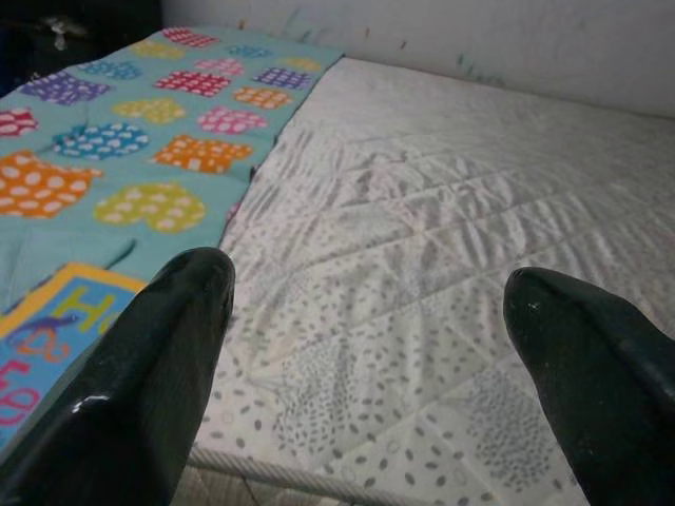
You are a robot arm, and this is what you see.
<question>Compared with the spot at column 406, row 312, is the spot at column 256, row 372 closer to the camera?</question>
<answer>yes</answer>
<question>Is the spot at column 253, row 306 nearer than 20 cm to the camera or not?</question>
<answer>no</answer>
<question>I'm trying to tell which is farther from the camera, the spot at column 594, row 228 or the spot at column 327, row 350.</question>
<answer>the spot at column 594, row 228</answer>
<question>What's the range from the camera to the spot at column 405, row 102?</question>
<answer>103.2 cm</answer>
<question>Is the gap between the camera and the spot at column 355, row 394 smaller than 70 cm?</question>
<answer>yes</answer>
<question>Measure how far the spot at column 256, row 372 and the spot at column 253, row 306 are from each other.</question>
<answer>7.8 cm</answer>
